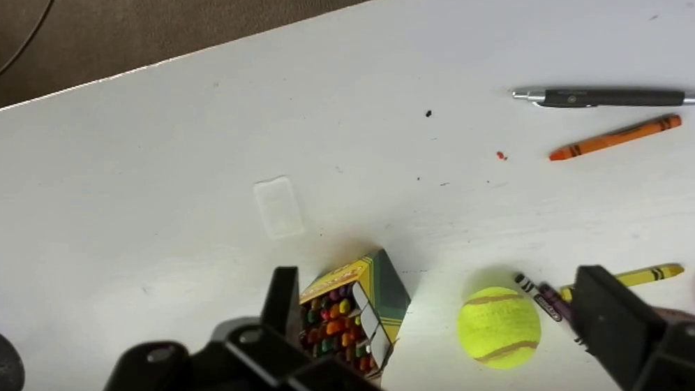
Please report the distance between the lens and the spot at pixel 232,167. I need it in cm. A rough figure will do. 48
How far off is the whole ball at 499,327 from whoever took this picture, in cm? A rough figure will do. 39
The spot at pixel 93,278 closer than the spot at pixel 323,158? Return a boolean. false
